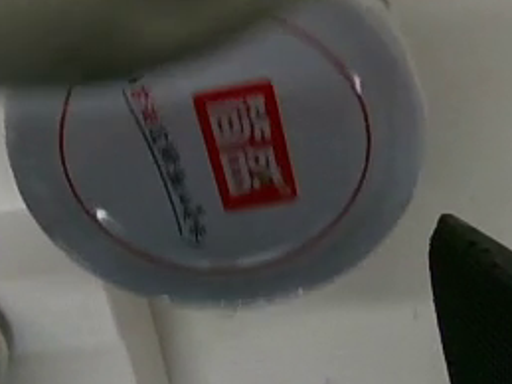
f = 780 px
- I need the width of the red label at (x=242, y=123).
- 11 mm
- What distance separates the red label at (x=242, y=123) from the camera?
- 109 mm
